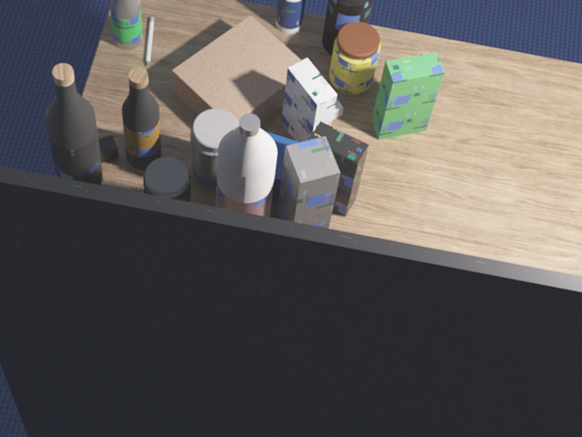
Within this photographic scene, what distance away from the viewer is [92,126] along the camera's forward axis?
71.04 inches

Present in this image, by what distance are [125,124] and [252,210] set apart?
0.259 metres

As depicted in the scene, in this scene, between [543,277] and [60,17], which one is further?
[60,17]

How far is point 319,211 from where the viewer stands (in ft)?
6.104

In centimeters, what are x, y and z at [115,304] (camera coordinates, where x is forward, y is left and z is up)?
(158.8, 23.8, -11.6)

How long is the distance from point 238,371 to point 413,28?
1623 mm

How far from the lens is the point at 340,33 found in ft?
6.591

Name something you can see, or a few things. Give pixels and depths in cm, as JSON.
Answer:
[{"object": "box", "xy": [306, 100], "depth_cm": 190.6}, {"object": "bottle", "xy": [246, 168], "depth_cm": 171.2}]

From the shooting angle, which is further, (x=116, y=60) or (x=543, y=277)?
(x=116, y=60)

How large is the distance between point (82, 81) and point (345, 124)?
110.4 cm

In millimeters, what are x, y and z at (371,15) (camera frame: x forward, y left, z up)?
(3124, -214, 540)

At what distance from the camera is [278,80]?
6.613ft

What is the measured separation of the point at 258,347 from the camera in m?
1.632

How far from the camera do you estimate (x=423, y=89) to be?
1.941m

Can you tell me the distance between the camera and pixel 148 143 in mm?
1914

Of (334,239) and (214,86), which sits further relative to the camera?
(214,86)

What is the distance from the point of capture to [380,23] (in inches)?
122.58

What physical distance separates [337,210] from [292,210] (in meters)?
0.130
